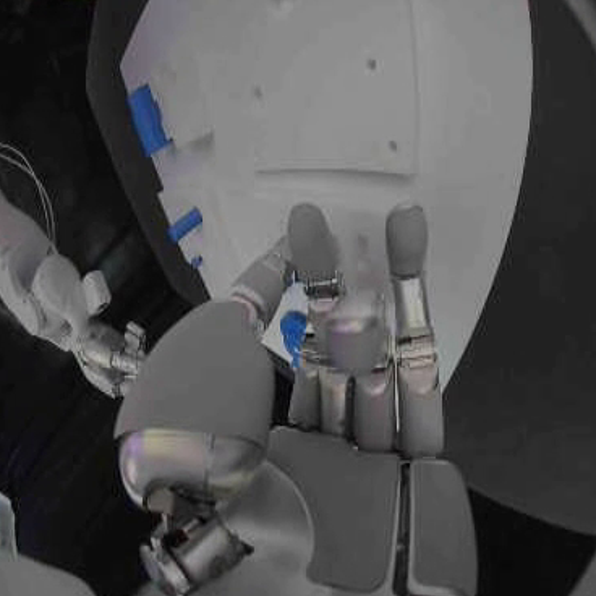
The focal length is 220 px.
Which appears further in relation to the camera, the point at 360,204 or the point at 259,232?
the point at 259,232

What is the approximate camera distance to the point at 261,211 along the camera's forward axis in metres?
0.178

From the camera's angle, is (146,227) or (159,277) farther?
(159,277)

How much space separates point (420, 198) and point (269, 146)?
9.4 centimetres

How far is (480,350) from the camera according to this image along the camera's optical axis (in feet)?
0.402

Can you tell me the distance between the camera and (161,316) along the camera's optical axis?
122.0 centimetres

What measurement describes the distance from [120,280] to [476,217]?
135.8cm

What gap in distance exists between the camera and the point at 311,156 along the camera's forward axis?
4.61 inches

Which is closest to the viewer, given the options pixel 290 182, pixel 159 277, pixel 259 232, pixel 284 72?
pixel 284 72

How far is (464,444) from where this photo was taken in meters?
0.180

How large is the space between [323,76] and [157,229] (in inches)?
17.03

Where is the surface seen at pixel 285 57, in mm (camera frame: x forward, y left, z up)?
(91, 5, 101)

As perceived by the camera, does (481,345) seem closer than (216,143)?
Yes

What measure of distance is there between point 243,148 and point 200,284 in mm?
306

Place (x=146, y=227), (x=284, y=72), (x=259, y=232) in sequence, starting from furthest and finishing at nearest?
(x=146, y=227) > (x=259, y=232) > (x=284, y=72)

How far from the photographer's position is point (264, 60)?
9.7 cm

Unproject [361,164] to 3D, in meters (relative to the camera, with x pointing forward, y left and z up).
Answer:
(0.103, -0.033, 0.054)

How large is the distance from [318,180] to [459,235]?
0.280ft

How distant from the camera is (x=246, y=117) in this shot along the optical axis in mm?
129

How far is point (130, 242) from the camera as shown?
3.081 feet

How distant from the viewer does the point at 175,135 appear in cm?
15.5

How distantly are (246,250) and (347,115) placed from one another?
156 millimetres

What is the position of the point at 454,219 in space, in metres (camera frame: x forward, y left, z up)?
(0.094, -0.079, 0.032)
